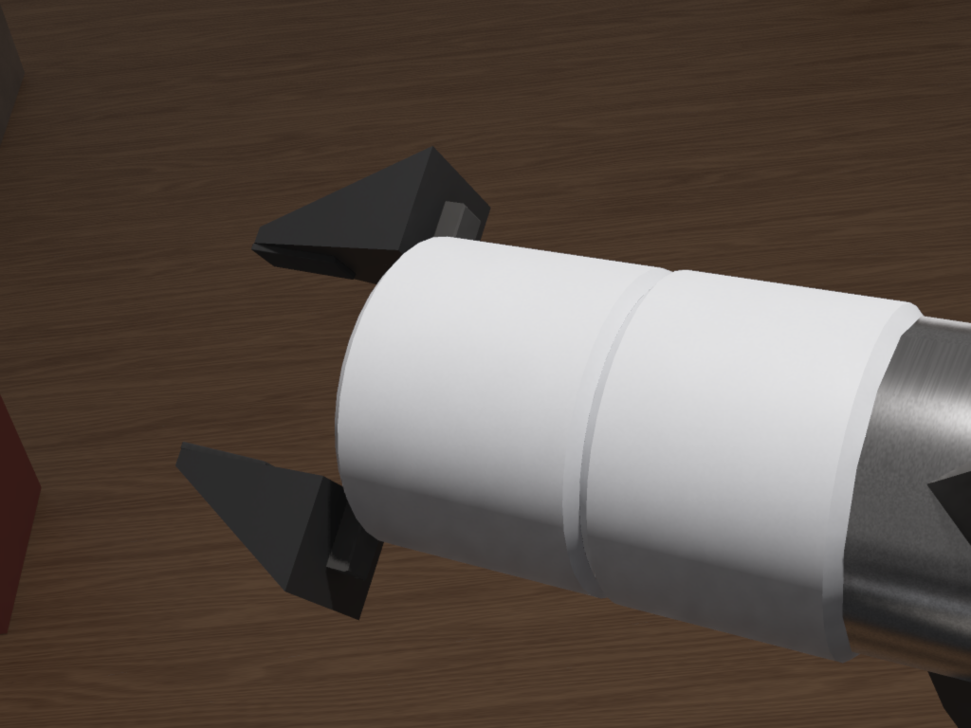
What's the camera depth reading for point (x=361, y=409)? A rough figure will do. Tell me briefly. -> Roughly 33cm.
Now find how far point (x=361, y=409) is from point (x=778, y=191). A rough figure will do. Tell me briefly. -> Looks like 188cm.
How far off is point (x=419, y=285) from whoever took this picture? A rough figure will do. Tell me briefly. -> Approximately 33cm.
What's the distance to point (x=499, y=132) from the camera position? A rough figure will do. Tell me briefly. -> Depth: 231cm.
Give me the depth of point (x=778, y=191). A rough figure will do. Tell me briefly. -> Somewhere near 214cm.
